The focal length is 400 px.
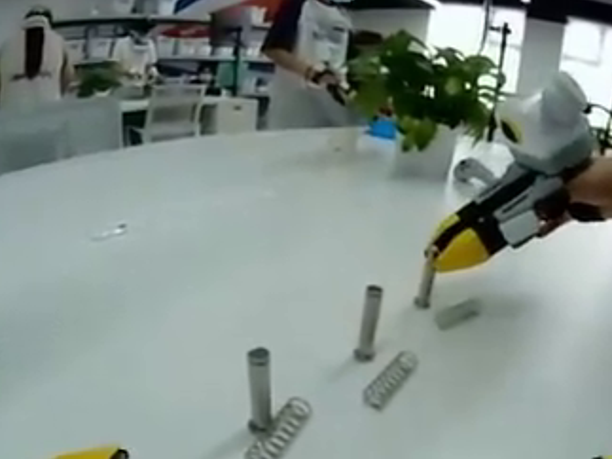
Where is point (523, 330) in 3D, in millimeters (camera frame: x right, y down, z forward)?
(196, 90, 315)

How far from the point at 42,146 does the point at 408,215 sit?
978mm

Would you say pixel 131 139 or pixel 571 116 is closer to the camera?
pixel 571 116

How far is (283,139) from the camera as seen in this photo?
1.22 m

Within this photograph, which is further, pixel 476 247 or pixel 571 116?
pixel 476 247

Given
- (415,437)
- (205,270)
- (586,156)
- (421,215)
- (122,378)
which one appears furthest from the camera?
(421,215)

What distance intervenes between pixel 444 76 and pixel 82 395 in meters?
0.85

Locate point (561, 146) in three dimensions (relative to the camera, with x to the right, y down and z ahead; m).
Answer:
(0.199, -0.072, 0.268)

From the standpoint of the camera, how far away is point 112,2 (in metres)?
3.65

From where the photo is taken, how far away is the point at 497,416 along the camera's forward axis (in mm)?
221

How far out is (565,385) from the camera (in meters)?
0.24

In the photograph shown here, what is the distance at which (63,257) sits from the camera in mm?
409

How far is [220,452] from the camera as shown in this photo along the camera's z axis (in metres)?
0.20

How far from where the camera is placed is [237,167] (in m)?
0.83

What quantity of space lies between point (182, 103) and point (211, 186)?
2346 millimetres

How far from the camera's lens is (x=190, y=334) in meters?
0.30

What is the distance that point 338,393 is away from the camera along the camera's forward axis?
0.24m

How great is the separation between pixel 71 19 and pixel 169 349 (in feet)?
15.42

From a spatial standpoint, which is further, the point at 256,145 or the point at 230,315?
the point at 256,145

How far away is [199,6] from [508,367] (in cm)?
523.3

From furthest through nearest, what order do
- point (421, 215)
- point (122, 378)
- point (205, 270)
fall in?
1. point (421, 215)
2. point (205, 270)
3. point (122, 378)

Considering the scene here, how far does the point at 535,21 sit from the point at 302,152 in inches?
197.66

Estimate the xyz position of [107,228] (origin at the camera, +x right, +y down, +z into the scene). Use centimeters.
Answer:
(-26.8, -0.7, 49.1)
